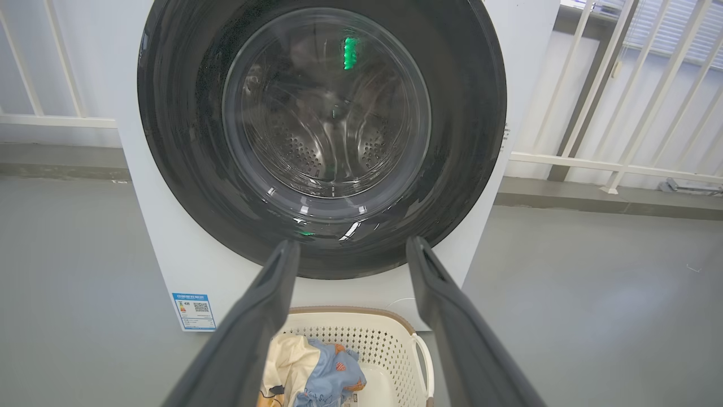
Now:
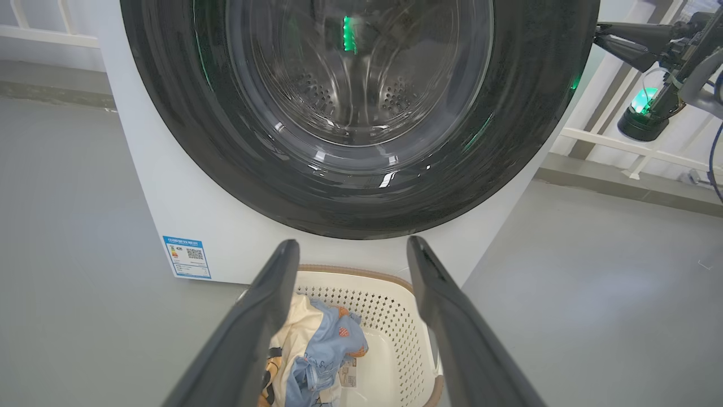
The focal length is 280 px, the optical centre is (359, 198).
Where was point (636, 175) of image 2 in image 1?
[614, 190]
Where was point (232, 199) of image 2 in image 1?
[233, 253]
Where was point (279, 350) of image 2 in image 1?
[281, 389]
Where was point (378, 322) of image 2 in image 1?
[375, 357]
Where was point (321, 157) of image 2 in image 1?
[305, 210]
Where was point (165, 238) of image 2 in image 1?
[174, 295]
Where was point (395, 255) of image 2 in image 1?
[384, 289]
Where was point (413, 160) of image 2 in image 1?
[385, 204]
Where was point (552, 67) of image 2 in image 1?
[478, 122]
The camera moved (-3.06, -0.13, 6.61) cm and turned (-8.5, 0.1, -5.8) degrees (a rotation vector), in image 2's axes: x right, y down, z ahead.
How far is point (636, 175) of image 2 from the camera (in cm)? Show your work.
Match in image 1: (614, 190)
Lens distortion: too large to triangulate
Depth by eye ≈ 116.8 cm
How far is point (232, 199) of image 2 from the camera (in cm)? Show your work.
Match in image 1: (233, 253)
Lens distortion: small
Corrected for the turn = (233, 253) rotated by (8.5, -0.1, 5.8) degrees = (231, 198)
Disparity in x = 231 - 232 = -1 px, too small to triangulate
Depth by eye ≈ 42.1 cm
